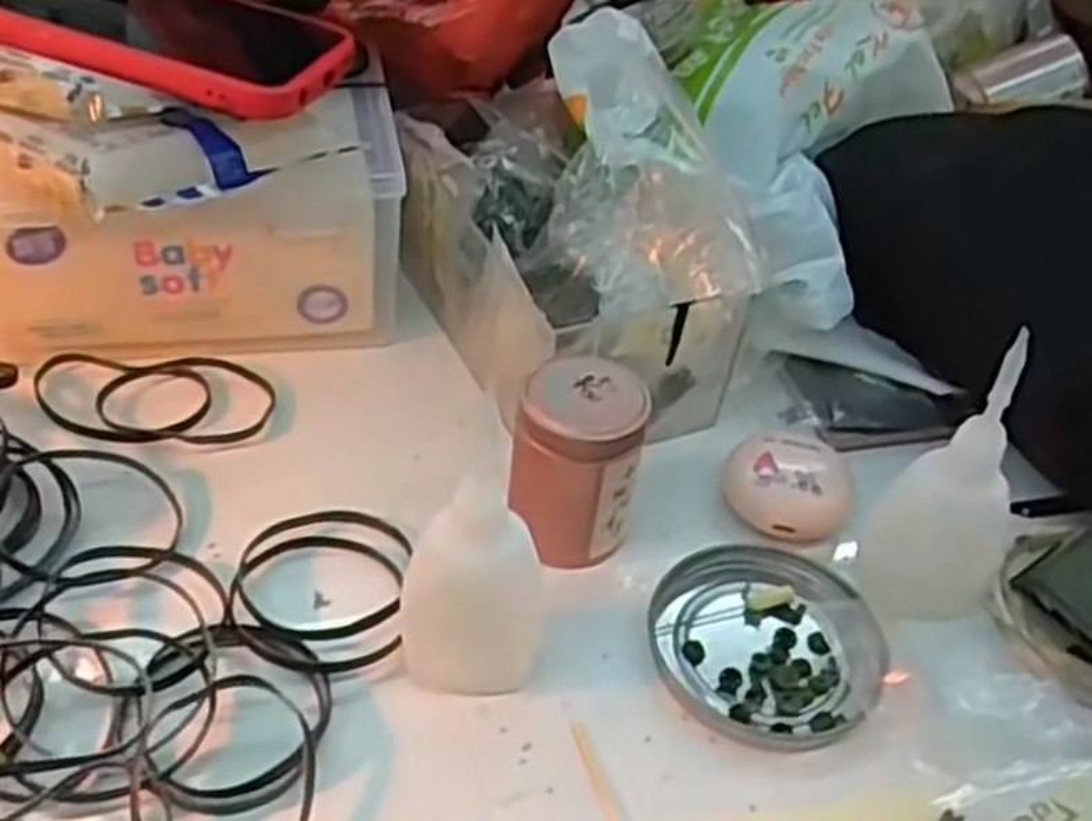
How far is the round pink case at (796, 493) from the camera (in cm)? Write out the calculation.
Edges: (721, 485), (854, 485)
Real span ≈ 5.1 cm
Span in pixels = 854 - 721 = 133 px
Focal length ≈ 1110 px
Distance from the camera = focal length × real span / span in pixels = 1110 × 5.1 / 133 = 42.6 cm
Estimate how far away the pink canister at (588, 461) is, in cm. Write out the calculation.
Edges: (594, 356), (552, 567)
Real span ≈ 7.6 cm
Span in pixels = √((594 - 552)² + (567 - 356)²) = 215 px
Distance from the camera = focal length × real span / span in pixels = 1110 × 7.6 / 215 = 39.2 cm
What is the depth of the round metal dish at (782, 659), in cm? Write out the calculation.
Edges: (651, 647), (887, 647)
Real span ≈ 8.1 cm
Span in pixels = 887 - 651 = 236 px
Distance from the camera = focal length × real span / span in pixels = 1110 × 8.1 / 236 = 38.1 cm
